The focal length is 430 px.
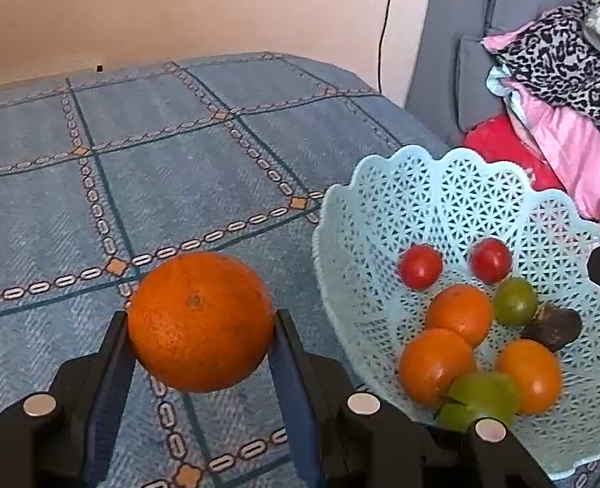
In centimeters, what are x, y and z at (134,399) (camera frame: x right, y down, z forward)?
(-7.5, 7.5, 18.4)

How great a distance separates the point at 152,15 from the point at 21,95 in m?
0.723

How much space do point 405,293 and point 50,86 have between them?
395 millimetres

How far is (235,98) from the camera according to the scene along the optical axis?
39.1 centimetres

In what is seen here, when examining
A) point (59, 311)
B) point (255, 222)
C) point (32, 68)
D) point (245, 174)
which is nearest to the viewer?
point (59, 311)

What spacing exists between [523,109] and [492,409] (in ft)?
4.400

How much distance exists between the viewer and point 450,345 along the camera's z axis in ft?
0.629

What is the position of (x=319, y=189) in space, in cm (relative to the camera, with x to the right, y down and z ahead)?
(1.4, -3.8, 30.7)

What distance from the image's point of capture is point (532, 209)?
0.279m

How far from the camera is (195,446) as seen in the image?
0.177 m

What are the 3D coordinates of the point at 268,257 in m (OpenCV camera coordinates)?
(-0.019, 0.008, 0.258)

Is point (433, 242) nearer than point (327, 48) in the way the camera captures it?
Yes

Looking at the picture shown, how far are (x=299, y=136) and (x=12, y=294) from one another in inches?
9.80

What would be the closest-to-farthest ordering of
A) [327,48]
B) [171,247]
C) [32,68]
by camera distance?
[171,247], [32,68], [327,48]

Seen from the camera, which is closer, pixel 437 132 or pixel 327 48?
pixel 327 48

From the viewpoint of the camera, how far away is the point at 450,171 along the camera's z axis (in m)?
0.285

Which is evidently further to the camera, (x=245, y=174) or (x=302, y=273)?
(x=245, y=174)

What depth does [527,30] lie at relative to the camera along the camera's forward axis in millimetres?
1231

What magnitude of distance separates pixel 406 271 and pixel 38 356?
8.30 inches

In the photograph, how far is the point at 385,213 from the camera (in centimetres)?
27.1

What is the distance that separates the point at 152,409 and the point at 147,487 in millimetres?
39

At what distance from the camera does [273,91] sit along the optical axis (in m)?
0.416

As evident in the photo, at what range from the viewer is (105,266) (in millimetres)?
233
